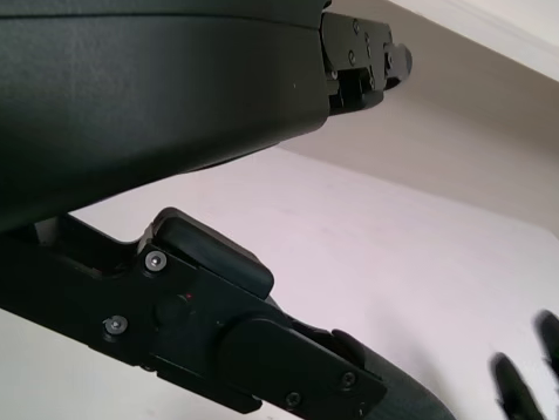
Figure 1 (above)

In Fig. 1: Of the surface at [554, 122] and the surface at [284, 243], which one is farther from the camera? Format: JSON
{"estimate": "surface at [554, 122]"}
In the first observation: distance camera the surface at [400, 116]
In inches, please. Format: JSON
{"estimate_in": 23.8}
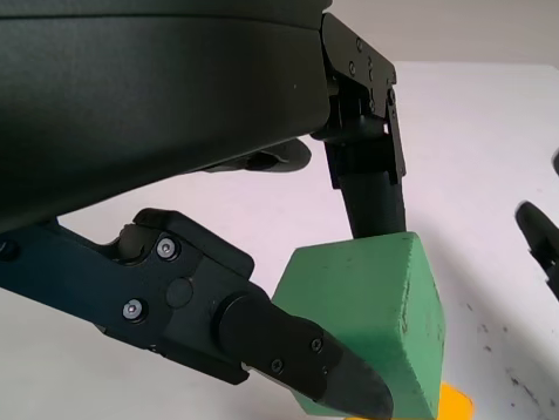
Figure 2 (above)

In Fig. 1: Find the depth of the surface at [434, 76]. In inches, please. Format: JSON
{"estimate_in": 22.2}
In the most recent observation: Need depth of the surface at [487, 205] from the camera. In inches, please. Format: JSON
{"estimate_in": 17.6}
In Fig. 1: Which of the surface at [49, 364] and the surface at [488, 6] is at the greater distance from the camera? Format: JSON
{"estimate": "surface at [488, 6]"}
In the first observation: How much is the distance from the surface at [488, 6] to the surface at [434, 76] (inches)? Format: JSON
{"estimate_in": 3.8}
